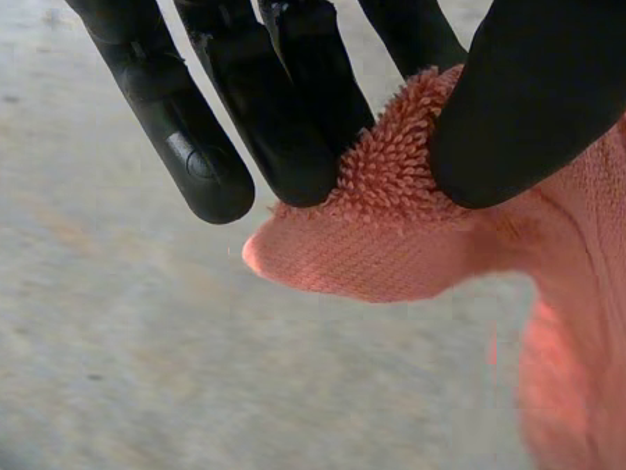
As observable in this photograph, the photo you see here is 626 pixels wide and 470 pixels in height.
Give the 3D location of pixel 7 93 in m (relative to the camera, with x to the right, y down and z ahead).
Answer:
(-0.344, -0.161, 0.642)

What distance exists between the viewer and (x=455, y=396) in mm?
549

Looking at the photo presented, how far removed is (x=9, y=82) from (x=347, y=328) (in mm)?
472

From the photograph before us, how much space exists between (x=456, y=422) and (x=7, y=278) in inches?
19.53

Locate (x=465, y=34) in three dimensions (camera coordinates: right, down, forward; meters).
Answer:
(0.171, -0.227, 0.593)

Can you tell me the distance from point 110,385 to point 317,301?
0.758ft

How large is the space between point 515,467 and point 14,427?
1.676 feet

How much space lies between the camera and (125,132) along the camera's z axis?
0.62m

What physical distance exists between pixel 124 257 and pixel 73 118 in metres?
0.17

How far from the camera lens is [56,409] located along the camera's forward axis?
594mm

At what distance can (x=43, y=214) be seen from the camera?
0.62 meters

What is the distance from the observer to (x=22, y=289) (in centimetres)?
61.2

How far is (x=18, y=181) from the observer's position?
0.63 meters

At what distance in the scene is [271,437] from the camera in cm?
56.5

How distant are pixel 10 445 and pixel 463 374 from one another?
46.9 centimetres

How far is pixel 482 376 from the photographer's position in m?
0.55

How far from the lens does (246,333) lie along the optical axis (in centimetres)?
58.1

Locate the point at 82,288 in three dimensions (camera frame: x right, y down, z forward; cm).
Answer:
(-24.3, 5.6, 60.6)
